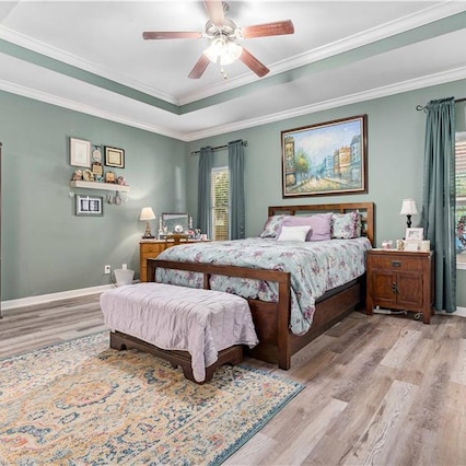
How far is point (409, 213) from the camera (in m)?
3.678
